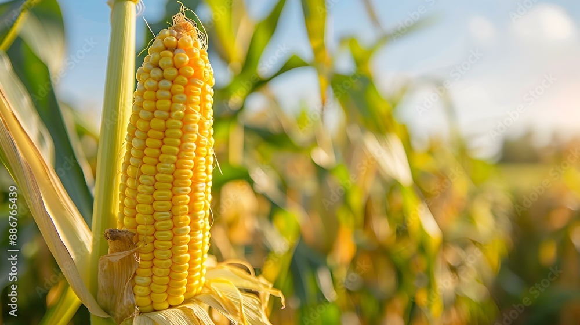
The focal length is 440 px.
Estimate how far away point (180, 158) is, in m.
0.262
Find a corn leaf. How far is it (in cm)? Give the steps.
Position in the image: (54, 124)
Endpoints: (18, 39), (89, 223)
Apparent size = sqrt((89 - 18)**2 + (223 - 39)**2) = 197 px
Physical size ~ 14.7 cm
Depth = focal length * physical size / apparent size = 440 * 14.7 / 197 = 32.8 cm
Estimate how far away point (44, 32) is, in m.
0.372
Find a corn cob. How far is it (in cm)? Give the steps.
Position in the image: (171, 166)
Endpoints: (164, 308), (180, 13)
Apparent size = sqrt((180 - 164)**2 + (308 - 13)**2) = 295 px
Physical size ~ 17.6 cm
Depth = focal length * physical size / apparent size = 440 * 17.6 / 295 = 26.3 cm
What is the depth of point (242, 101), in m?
0.481
